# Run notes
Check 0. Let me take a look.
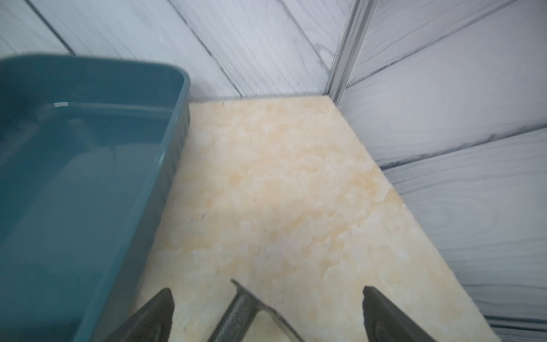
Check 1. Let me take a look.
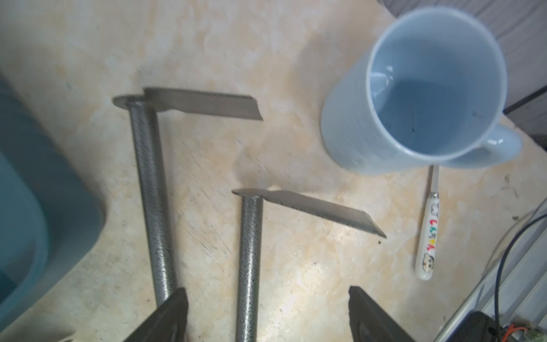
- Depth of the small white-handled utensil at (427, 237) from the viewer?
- About 19.8 centimeters.
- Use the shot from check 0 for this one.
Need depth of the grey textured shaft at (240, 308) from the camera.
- It's roughly 14.2 centimeters from the lens.
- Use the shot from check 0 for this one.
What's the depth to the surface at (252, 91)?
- Roughly 39.7 centimeters from the viewpoint.
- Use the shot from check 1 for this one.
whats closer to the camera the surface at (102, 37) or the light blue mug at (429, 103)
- Pretty sure it's the light blue mug at (429, 103).
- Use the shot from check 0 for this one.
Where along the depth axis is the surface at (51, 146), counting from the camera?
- About 25.4 centimeters from the camera.
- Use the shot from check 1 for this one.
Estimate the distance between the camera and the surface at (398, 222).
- About 20.8 centimeters from the camera.
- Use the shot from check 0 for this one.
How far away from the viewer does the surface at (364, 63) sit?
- I'd say 36.1 centimeters.
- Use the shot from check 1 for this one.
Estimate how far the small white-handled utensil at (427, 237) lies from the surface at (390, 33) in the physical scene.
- Around 18.3 centimeters, point to point.
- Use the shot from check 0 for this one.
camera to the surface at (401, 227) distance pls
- The surface at (401, 227) sits about 24.1 centimeters away.
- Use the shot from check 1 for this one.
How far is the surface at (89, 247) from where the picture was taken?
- I'd estimate 19.0 centimeters.
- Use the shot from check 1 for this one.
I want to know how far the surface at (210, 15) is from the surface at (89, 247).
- 25.3 centimeters or so.
